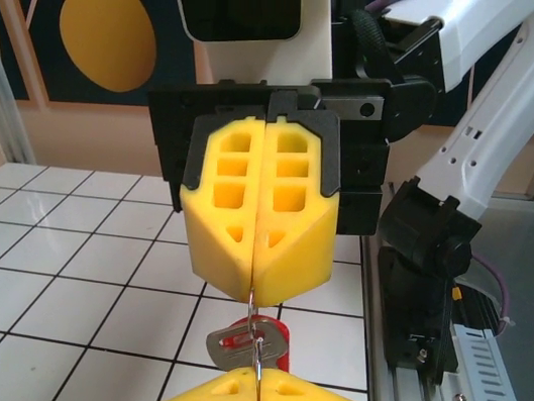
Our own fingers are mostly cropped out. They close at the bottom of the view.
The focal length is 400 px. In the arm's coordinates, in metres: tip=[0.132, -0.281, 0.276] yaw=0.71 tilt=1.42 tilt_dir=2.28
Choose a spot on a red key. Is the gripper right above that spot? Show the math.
Red key: pixel (276, 341)
Going straight down, the gripper lands: below the picture
Error right in the picture ≈ 0.006 m
Error up in the picture ≈ 0.027 m
Picture right, in the arm's axes = (cos(yaw), sin(yaw)) = (cos(0.71), sin(0.71)) = (0.758, 0.652)
Picture up, in the arm's axes = (-sin(yaw), cos(yaw)) = (-0.652, 0.758)
Move = error right × picture right + error up × picture up = 0.006 × (0.758, 0.652) + 0.027 × (-0.652, 0.758) = (-0.013, 0.024) m
New position = tip + move = (0.132, -0.281) + (-0.013, 0.024) = (0.119, -0.257) m
Distance to move = √((-0.013)² + 0.024²) = 0.027 m
Lined up (within 0.02 m)? 0.027 ≥ 0.02, so no
